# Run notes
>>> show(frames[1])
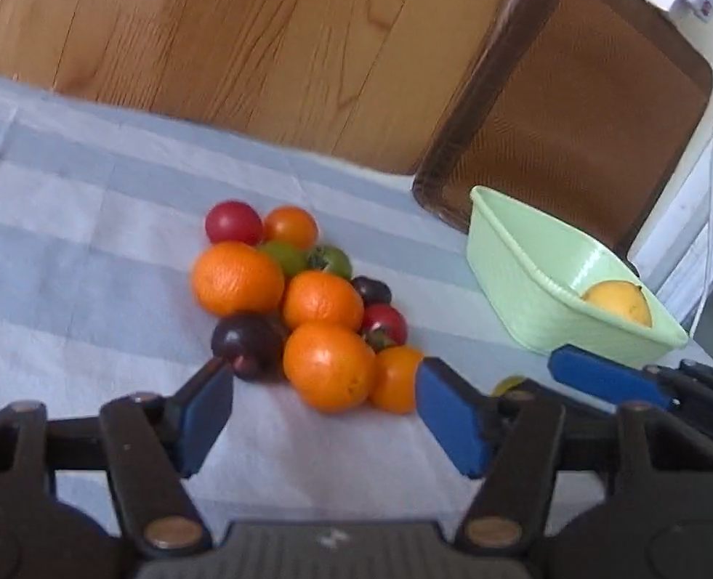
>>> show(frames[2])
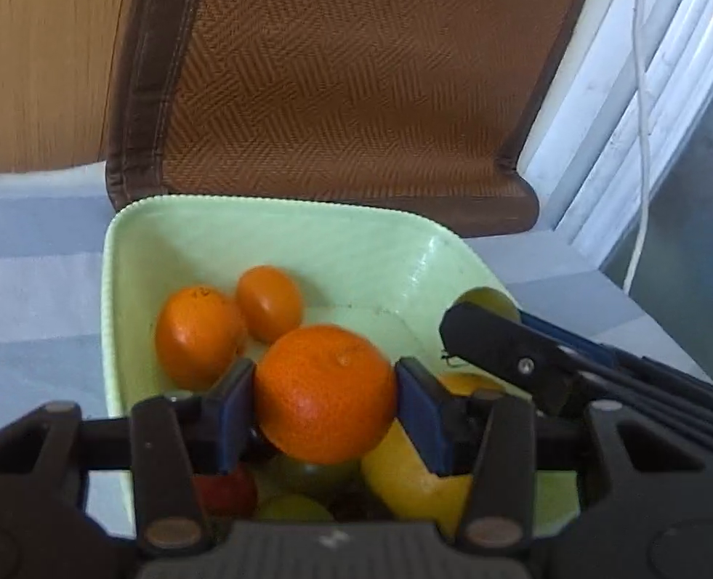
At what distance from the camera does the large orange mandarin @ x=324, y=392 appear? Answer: 13.6 centimetres
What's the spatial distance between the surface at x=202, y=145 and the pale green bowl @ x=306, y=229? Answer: 11.8 centimetres
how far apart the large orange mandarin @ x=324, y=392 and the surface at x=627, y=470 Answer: 8.0 centimetres
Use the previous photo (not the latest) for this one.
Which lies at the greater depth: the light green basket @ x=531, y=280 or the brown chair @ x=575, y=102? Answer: The brown chair
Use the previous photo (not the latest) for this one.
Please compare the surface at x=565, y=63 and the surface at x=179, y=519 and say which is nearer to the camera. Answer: The surface at x=179, y=519
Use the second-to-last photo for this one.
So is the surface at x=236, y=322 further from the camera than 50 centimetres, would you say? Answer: No
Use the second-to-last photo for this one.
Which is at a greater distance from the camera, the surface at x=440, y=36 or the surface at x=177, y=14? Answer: The surface at x=440, y=36
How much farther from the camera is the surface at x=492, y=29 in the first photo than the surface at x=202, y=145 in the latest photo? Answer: 14.3 centimetres
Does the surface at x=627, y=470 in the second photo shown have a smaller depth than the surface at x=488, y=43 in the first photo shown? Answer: Yes
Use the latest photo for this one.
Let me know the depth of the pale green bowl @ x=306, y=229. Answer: 25.0 centimetres
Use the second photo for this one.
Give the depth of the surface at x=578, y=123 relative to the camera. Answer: 50.4 centimetres
